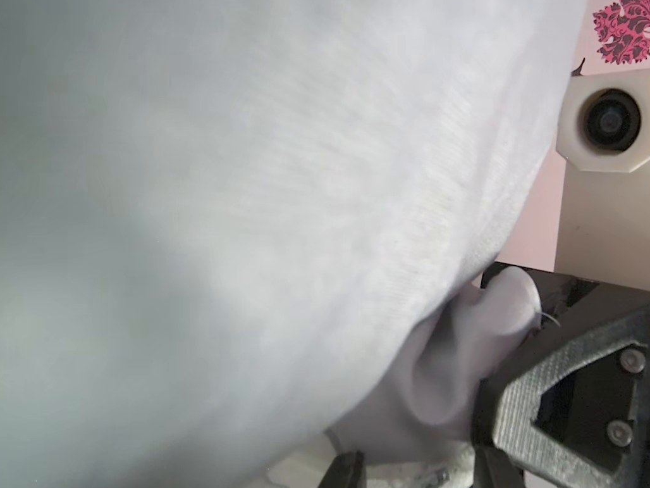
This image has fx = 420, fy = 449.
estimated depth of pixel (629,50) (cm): 45.3
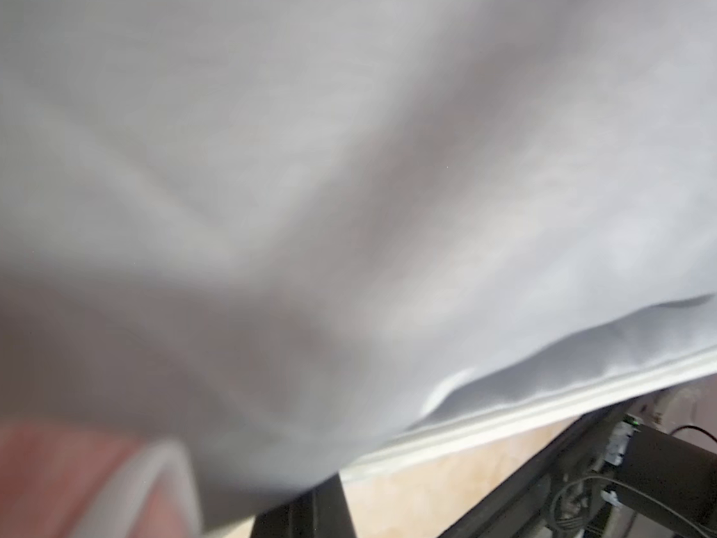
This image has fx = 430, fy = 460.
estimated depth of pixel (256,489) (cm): 9.7
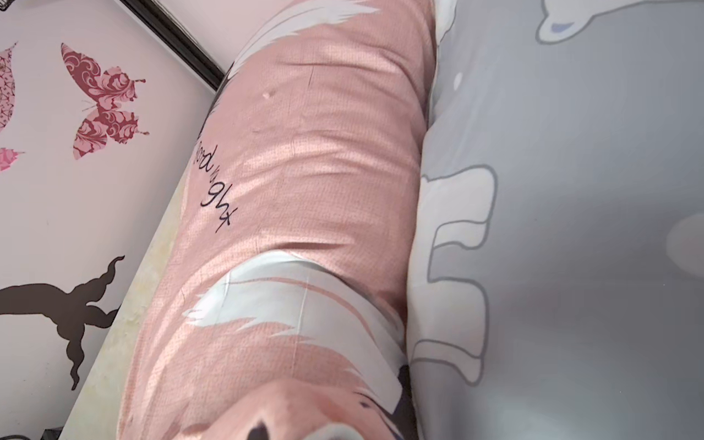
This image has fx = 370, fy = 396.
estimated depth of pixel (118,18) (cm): 61.3
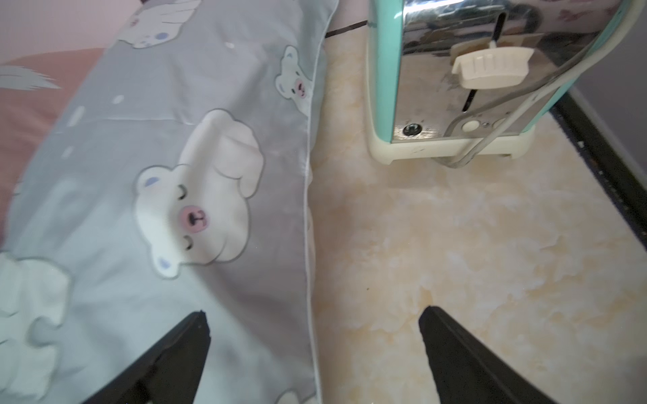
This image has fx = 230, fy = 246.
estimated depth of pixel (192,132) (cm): 17.4
